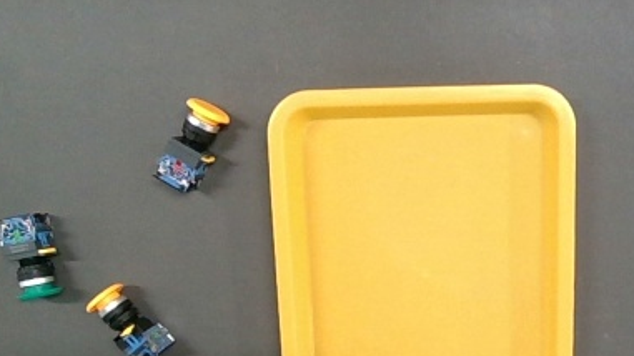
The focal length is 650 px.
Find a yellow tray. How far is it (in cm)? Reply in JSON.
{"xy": [423, 268], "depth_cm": 60.2}
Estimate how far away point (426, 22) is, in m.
0.567
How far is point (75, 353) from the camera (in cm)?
63.4
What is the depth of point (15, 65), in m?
0.588
